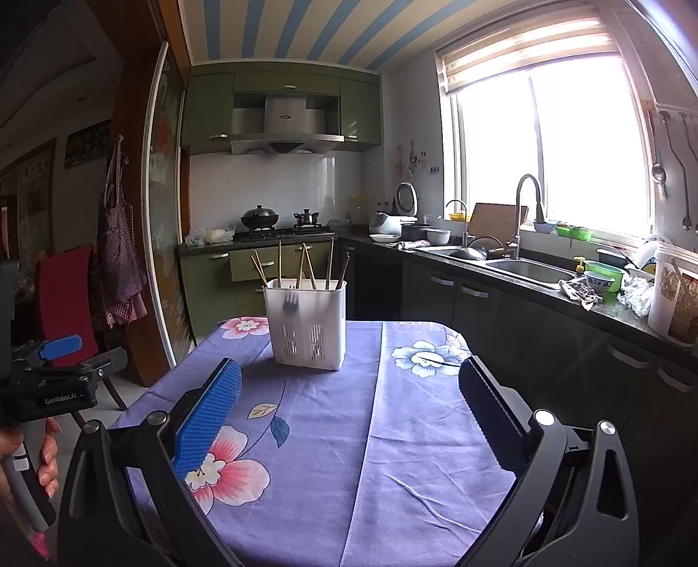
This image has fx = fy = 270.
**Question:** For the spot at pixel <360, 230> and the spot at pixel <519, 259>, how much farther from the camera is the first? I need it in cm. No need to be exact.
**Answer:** 132 centimetres

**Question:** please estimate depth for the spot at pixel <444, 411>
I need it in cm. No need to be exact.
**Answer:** 37 centimetres

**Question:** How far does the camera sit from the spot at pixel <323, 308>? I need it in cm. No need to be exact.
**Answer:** 46 centimetres

